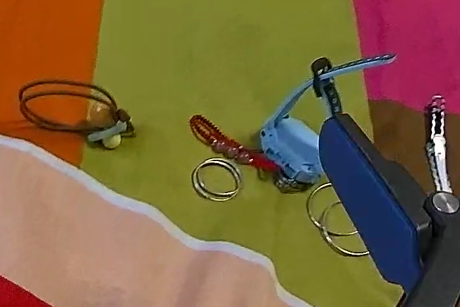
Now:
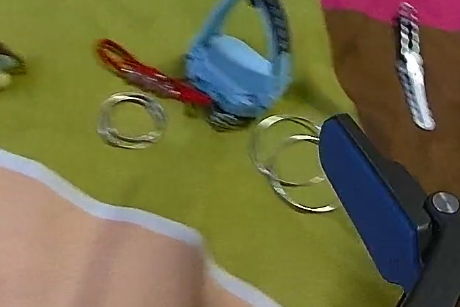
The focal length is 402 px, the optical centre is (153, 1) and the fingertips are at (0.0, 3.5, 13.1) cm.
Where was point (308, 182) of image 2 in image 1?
[349, 234]
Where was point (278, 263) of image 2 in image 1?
[326, 289]
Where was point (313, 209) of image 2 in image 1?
[352, 253]
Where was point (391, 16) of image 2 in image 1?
[424, 106]
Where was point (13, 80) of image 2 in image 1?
[123, 141]
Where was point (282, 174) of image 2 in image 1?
[330, 226]
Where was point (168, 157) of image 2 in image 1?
[244, 209]
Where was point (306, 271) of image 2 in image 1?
[347, 296]
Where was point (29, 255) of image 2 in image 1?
[140, 273]
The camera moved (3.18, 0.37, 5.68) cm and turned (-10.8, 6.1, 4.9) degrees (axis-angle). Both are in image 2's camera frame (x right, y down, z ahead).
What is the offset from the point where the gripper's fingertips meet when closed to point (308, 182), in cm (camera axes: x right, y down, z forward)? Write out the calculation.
Match in image 1: (349, 234)
Lens distortion: too large to triangulate
Estimated depth ≈ 16.9 cm
Right of the camera ≈ 7.5 cm
Down from the camera ≈ 8.7 cm
Offset = (right, down, depth) - fingertips = (7.5, 8.7, 16.9) - (0.0, 3.5, 13.1) = (7.5, 5.2, 3.8) cm
Between the fingers? no
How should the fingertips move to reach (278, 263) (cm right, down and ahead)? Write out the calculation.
Match in image 1: (326, 289)
Lens distortion: too large to triangulate
Estimated depth ≈ 13.4 cm
Right of the camera ≈ 5.2 cm
Down from the camera ≈ 10.8 cm
Offset = (right, down, depth) - fingertips = (5.2, 10.8, 13.4) - (0.0, 3.5, 13.1) = (5.2, 7.3, 0.3) cm
Between the fingers? no
